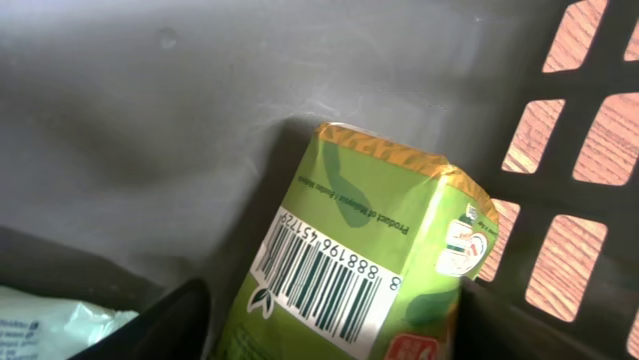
> Could you work out the distance between the surface at x=185, y=296 and the surface at x=541, y=19?
~145 millimeters
> Tell me the depth offset from the surface at x=185, y=296 to the surface at x=453, y=131.
~37 millimeters
> What distance separates the surface at x=408, y=342 from the camera?
~66 millimeters
> distance from the surface at x=56, y=341 to the surface at x=578, y=264?
~242 millimeters
> In this picture, how far from the camera is the surface at x=56, y=341?
~86 millimeters
